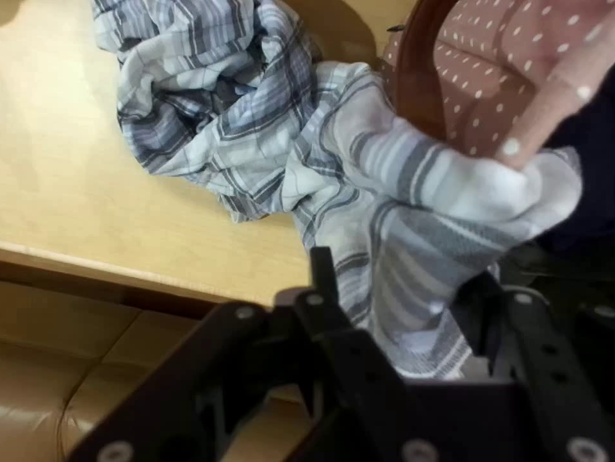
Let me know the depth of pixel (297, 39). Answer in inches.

Pixel (297, 39) is at a depth of 18.7 in.

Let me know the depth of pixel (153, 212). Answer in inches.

Pixel (153, 212) is at a depth of 25.8 in.

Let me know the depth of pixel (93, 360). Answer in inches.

Pixel (93, 360) is at a depth of 37.4 in.

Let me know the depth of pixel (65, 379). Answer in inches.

Pixel (65, 379) is at a depth of 35.1 in.

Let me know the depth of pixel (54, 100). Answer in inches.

Pixel (54, 100) is at a depth of 24.2 in.

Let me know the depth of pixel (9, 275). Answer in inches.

Pixel (9, 275) is at a depth of 46.8 in.

